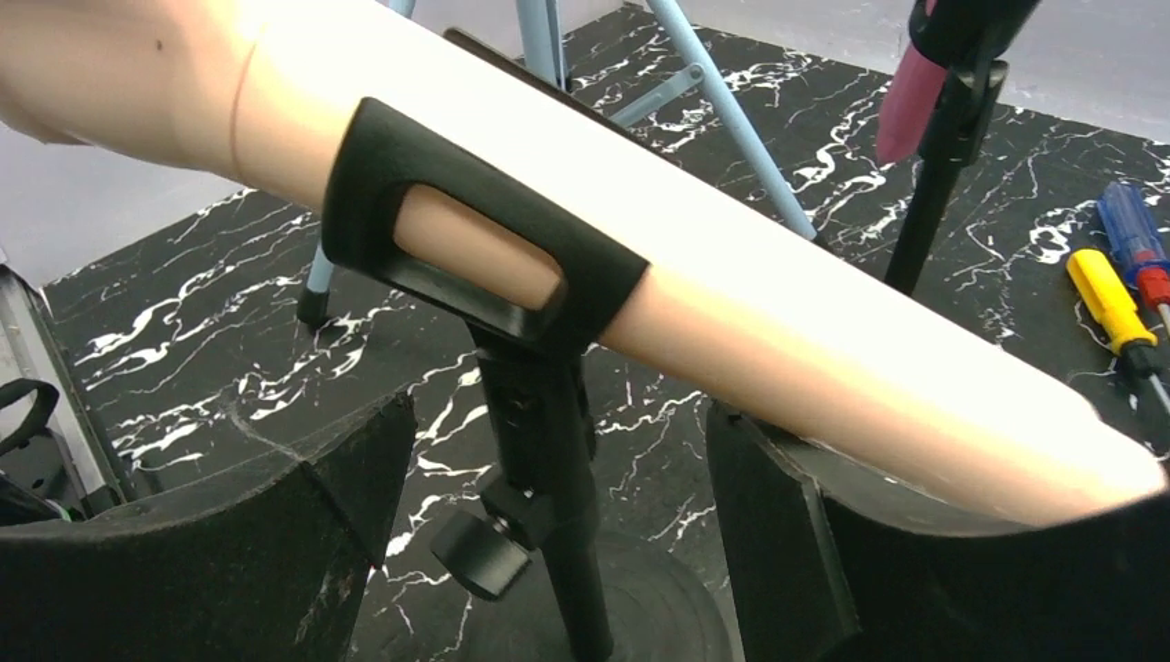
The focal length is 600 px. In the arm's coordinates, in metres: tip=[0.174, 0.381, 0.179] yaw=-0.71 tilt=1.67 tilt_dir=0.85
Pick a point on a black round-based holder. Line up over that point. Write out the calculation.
Black round-based holder: pixel (620, 607)
Going straight down, the gripper lands at: (554, 407)
Gap right in the image ≈ 0.005 m
Gap up in the image ≈ 0.013 m (as if seen from straight overhead; perspective puts the point's pixel below the landing spot)
Image right, in the arm's axes = (cos(yaw), sin(yaw)) = (cos(-0.71), sin(-0.71)) = (0.758, -0.652)
Image up, in the arm's axes = (-sin(yaw), cos(yaw)) = (0.652, 0.758)
Move = gap right × image right + gap up × image up = 0.005 × (0.758, -0.652) + 0.013 × (0.652, 0.758) = (0.012, 0.007) m
Target = tip + move = (0.174, 0.381) + (0.012, 0.007) = (0.186, 0.388) m
Length of the move = √(0.012² + 0.007²) = 0.014 m
Lined up to begin with (within 0.02 m)? 0.014 < 0.02, so yes
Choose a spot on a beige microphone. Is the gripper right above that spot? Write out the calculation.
Beige microphone: pixel (217, 86)
Going straight down, the gripper lands at: (554, 407)
Gap right in the image ≈ -0.041 m
Gap up in the image ≈ 0.002 m
Image right, in the arm's axes = (cos(yaw), sin(yaw)) = (cos(-0.71), sin(-0.71)) = (0.758, -0.652)
Image up, in the arm's axes = (-sin(yaw), cos(yaw)) = (0.652, 0.758)
Move = gap right × image right + gap up × image up = -0.041 × (0.758, -0.652) + 0.002 × (0.652, 0.758) = (-0.030, 0.028) m
Target = tip + move = (0.174, 0.381) + (-0.030, 0.028) = (0.144, 0.409) m
Length of the move = √((-0.030)² + 0.028²) = 0.041 m
Lined up (within 0.02 m)? 0.041 ≥ 0.02, so no
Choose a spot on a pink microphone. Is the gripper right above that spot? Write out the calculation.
Pink microphone: pixel (919, 76)
Going straight down, the gripper lands at: (554, 407)
Gap right in the image ≈ 0.163 m
Gap up in the image ≈ 0.181 m
Image right, in the arm's axes = (cos(yaw), sin(yaw)) = (cos(-0.71), sin(-0.71)) = (0.758, -0.652)
Image up, in the arm's axes = (-sin(yaw), cos(yaw)) = (0.652, 0.758)
Move = gap right × image right + gap up × image up = 0.163 × (0.758, -0.652) + 0.181 × (0.652, 0.758) = (0.242, 0.031) m
Target = tip + move = (0.174, 0.381) + (0.242, 0.031) = (0.416, 0.412) m
Length of the move = √(0.242² + 0.031²) = 0.244 m
Lined up (within 0.02 m)? 0.244 ≥ 0.02, so no
